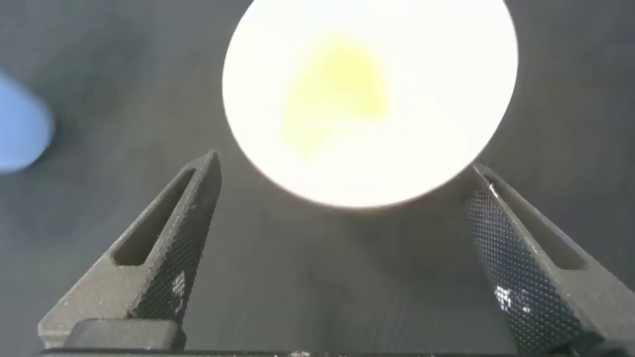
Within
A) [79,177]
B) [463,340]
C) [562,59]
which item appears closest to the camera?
[463,340]

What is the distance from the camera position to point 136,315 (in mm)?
68

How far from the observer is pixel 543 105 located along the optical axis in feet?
0.594

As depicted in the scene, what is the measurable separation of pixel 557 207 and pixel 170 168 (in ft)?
0.736

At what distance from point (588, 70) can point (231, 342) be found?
0.829 feet

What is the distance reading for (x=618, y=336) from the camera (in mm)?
62

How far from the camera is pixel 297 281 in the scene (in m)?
0.179

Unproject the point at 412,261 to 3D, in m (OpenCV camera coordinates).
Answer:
(0.052, 0.043, 0.173)

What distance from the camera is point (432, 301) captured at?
168 millimetres

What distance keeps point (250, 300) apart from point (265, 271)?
18mm

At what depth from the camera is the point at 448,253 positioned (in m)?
0.171

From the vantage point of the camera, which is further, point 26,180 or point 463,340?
point 26,180

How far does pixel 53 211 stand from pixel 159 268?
0.625 ft

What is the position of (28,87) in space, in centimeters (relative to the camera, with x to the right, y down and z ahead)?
(-21.3, -7.0, 23.6)

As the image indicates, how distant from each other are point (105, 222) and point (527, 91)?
268 mm

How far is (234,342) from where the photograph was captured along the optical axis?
176 millimetres

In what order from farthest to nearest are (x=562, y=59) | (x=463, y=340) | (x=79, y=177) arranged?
(x=79, y=177)
(x=562, y=59)
(x=463, y=340)

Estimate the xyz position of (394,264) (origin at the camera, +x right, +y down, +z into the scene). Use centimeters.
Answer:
(4.3, 4.4, 17.4)

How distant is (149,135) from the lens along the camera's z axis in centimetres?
21.2

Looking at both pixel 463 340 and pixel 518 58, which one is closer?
pixel 463 340

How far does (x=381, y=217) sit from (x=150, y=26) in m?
0.211

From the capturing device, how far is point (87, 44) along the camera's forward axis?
0.236 metres

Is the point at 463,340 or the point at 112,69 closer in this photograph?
the point at 463,340
